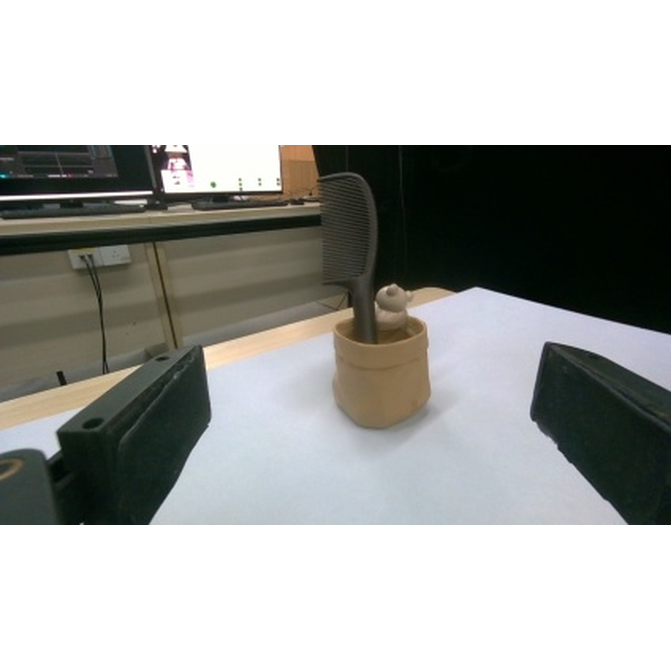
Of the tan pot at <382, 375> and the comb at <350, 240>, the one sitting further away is the comb.
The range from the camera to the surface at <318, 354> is 39 centimeters.
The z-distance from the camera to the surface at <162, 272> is 126 centimeters.
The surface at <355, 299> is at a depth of 29 centimeters.
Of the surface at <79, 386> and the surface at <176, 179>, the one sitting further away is the surface at <176, 179>.
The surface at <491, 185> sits 97 centimeters from the camera.
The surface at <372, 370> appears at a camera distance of 25 centimeters.
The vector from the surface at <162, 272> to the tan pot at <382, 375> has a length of 123 centimeters.
